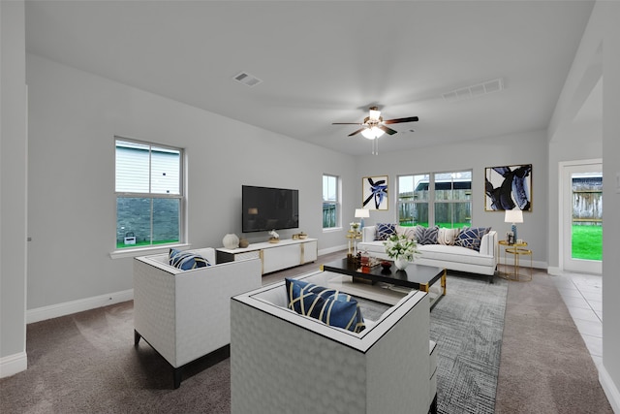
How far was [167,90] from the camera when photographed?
140 inches

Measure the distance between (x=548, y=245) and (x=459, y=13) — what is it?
4.70 m

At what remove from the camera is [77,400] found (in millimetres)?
1666

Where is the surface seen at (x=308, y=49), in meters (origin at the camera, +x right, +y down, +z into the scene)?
(-0.01, -1.56, 2.64)

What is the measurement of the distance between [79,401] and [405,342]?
2.02 m

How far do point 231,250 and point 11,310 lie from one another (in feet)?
7.96

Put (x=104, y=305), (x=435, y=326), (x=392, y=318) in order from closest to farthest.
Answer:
(x=392, y=318)
(x=435, y=326)
(x=104, y=305)

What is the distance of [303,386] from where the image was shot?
1.00 metres

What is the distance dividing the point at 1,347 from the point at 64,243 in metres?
1.32

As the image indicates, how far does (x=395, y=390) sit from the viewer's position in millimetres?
1021

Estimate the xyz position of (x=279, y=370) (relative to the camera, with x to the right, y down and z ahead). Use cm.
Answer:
(-12, 67, 109)

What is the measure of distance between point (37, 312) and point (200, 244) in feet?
6.15

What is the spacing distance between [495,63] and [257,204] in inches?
153

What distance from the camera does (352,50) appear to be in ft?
8.64

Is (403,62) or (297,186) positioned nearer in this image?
(403,62)

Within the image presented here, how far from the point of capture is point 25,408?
160cm

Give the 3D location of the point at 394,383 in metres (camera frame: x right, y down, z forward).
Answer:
(0.32, 0.67, 1.02)

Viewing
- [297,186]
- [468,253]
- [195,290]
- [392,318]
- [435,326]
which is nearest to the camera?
[392,318]

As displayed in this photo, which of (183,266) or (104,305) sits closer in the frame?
(183,266)

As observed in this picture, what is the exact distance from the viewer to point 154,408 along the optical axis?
160 cm

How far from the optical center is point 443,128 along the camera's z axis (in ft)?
16.8

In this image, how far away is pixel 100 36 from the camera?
2465 millimetres
